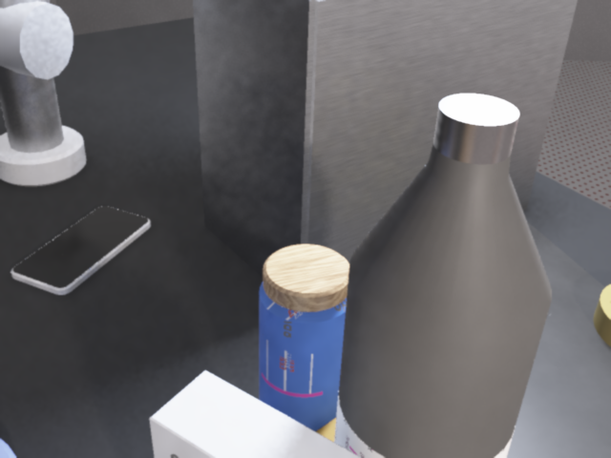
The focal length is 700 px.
**Question:** Say whether the jar located at column 303, row 332 sits closer to the lens than the phone located at column 80, row 250 does.
**Answer:** yes

**Question:** Is the distance from the camera to the bottle located at column 445, row 301 smaller than the distance from the camera to the spot at column 314, row 303?
**Answer:** yes

**Question:** What's the distance to the spot at column 26, row 14 from the camera position?
**Answer:** about 0.724 m

**Question:** How far into the scene is the spot at column 17, row 72, counting from the camera?
**Answer:** about 0.764 m

**Question:** Which object lies further away from the lens, the spot at column 368, row 198 or the spot at column 491, row 98?
**Answer:** the spot at column 368, row 198

**Question:** How much larger is the depth of the spot at column 83, row 50 than that of the spot at column 600, row 421?
**Answer:** about 0.682 m

